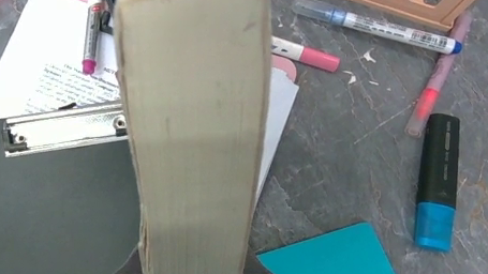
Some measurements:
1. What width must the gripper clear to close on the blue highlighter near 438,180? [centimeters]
2.7
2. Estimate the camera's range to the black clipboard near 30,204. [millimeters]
329
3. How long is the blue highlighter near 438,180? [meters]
0.106
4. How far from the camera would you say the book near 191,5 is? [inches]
1.9
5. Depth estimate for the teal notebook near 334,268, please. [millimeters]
321
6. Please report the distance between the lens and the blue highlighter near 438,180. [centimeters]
34.1
